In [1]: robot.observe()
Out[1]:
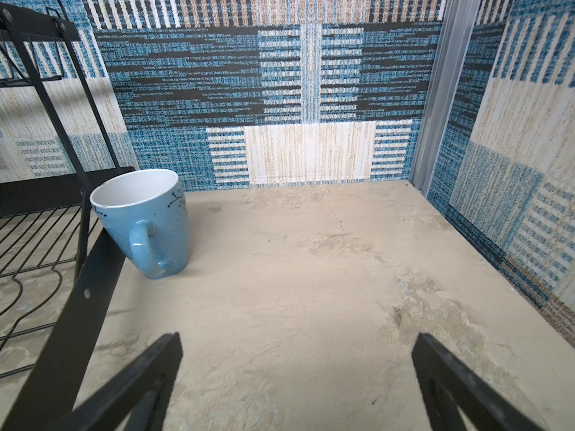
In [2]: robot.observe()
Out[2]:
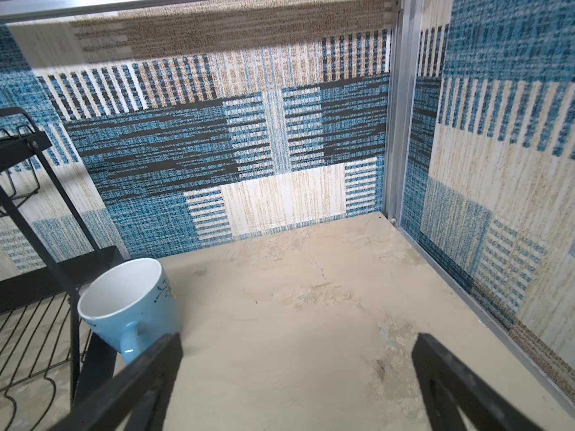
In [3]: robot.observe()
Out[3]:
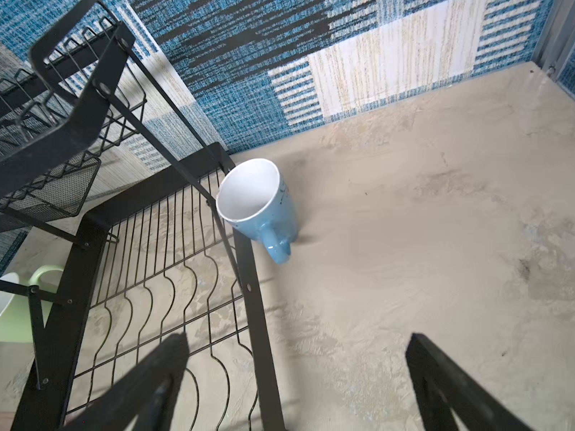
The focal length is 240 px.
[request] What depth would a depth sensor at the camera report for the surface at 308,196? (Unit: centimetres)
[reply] About 37.6 centimeters
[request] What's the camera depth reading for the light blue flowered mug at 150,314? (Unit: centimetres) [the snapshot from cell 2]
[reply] About 26.5 centimeters
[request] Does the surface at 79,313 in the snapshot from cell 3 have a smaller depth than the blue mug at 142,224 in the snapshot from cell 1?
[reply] No
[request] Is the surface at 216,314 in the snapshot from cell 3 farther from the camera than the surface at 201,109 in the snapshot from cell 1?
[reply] No
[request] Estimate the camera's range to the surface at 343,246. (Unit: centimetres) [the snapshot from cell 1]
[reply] About 33.2 centimeters
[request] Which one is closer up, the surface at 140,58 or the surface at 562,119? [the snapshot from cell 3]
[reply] The surface at 562,119
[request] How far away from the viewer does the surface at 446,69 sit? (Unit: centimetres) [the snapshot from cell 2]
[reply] About 33.5 centimeters
